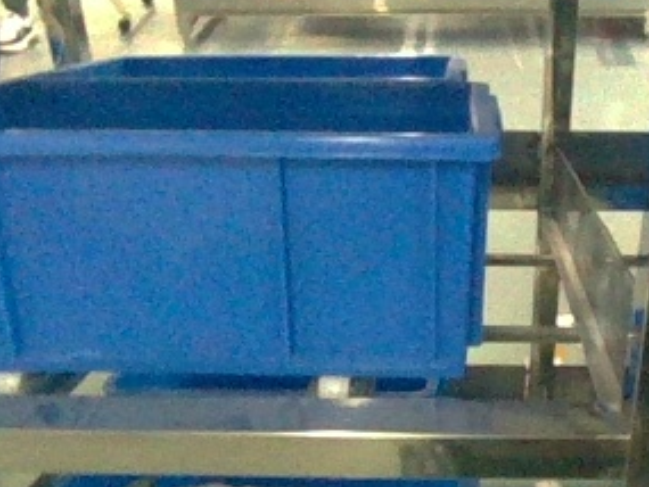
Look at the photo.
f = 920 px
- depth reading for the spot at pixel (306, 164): 57.5 cm
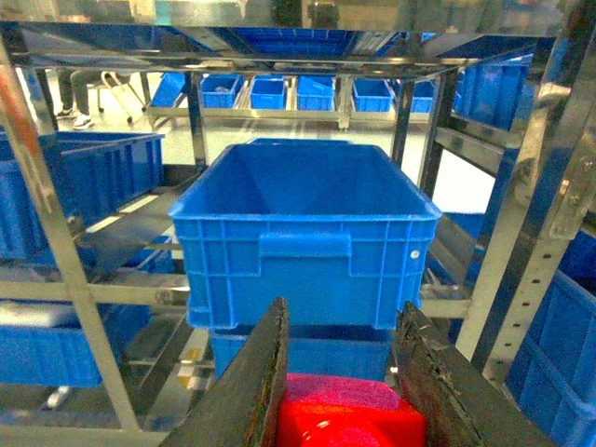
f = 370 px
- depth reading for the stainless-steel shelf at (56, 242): 55.3 cm
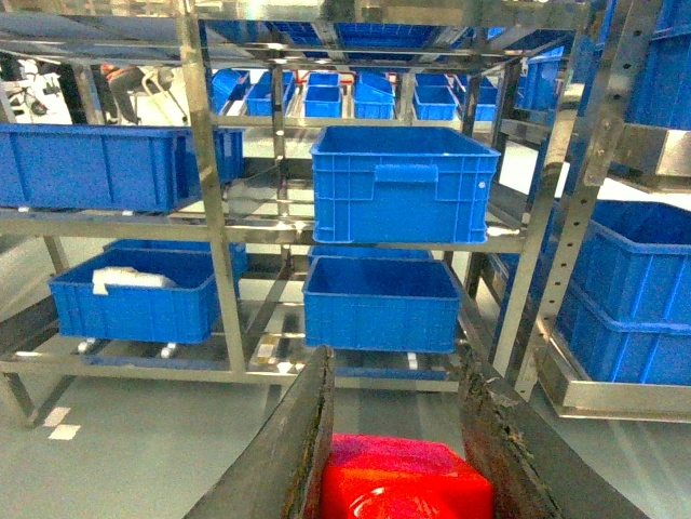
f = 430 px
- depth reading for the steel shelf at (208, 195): 85.8 cm
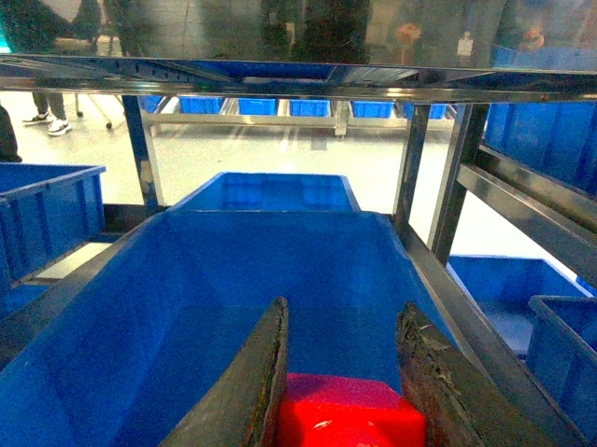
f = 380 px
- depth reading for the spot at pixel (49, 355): 28.5 cm
